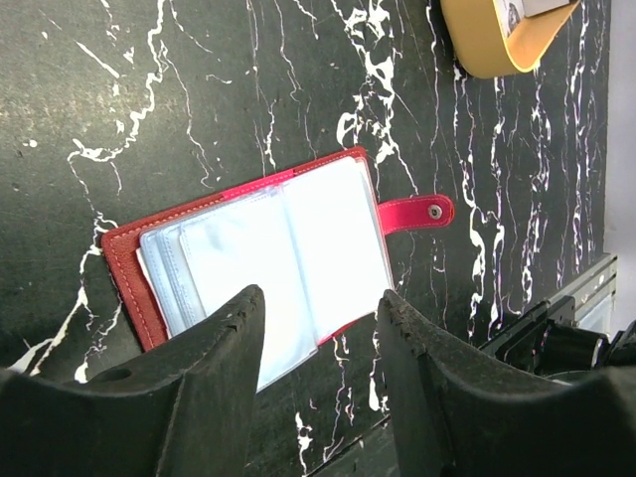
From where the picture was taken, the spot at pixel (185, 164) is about 19.6 cm away.
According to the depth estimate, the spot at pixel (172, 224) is 18.6 cm from the camera.
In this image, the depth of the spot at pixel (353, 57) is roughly 26.0 cm.
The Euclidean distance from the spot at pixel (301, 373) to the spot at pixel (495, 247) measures 24.3 cm.
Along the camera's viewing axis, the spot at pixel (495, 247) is 40.4 cm out.
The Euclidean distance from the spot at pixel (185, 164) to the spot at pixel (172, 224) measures 2.9 cm.
